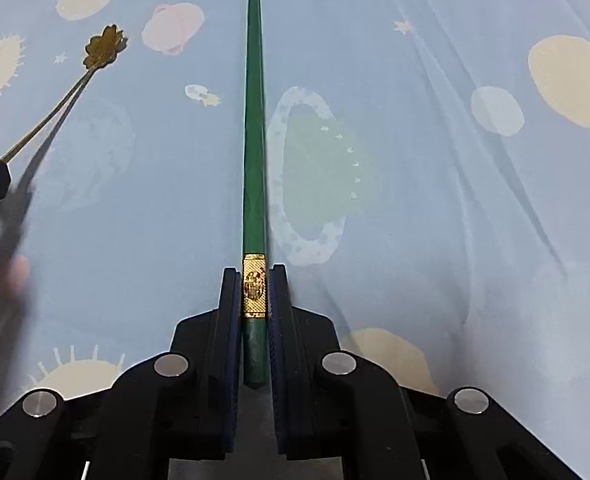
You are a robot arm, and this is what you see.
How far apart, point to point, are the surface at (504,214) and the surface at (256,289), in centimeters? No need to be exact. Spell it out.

Nine centimetres

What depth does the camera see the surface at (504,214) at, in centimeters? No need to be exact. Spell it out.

Fourteen centimetres

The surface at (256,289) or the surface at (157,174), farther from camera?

The surface at (157,174)

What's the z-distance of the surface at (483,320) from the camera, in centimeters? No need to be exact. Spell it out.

Thirteen centimetres

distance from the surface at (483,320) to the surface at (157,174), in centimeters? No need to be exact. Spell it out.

Thirteen centimetres

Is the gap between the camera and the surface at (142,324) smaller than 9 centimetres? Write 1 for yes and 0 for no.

0

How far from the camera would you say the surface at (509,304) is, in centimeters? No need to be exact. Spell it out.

Thirteen centimetres

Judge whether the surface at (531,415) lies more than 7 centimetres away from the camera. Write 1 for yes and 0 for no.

1

